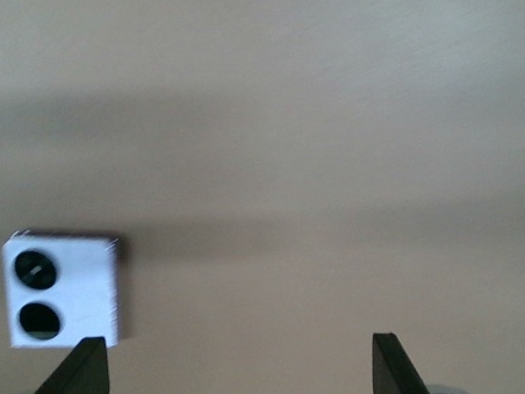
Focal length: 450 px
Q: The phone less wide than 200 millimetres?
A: Yes
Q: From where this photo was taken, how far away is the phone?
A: 317 millimetres
